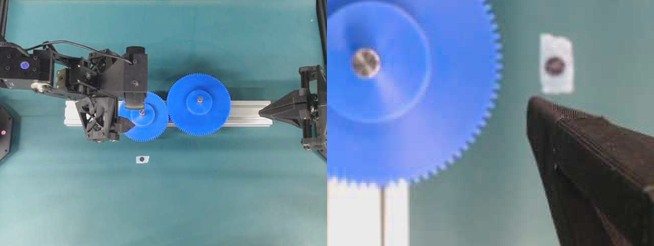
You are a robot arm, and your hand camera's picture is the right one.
<question>Which is at a greater distance from the camera, the silvery shaft at (367, 61) or the spot at (569, 70)?</question>
<answer>The spot at (569, 70)</answer>
<question>Which is at a greater distance from the camera, the spot at (477, 234) or the spot at (382, 148)?</question>
<answer>The spot at (477, 234)</answer>
<question>Which is at a greater distance from the camera, the spot at (623, 161) or the spot at (472, 122)?</question>
<answer>The spot at (472, 122)</answer>
